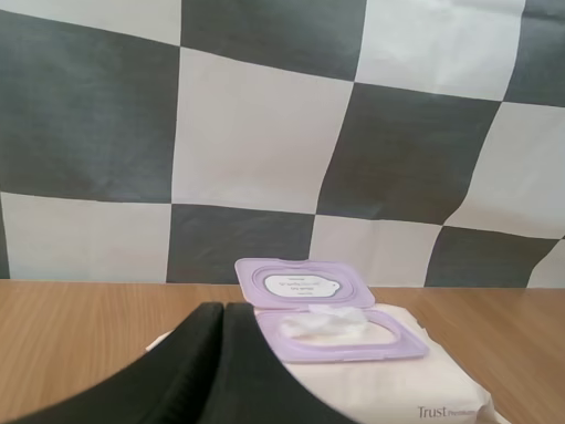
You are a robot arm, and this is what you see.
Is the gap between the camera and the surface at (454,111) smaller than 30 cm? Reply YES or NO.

NO

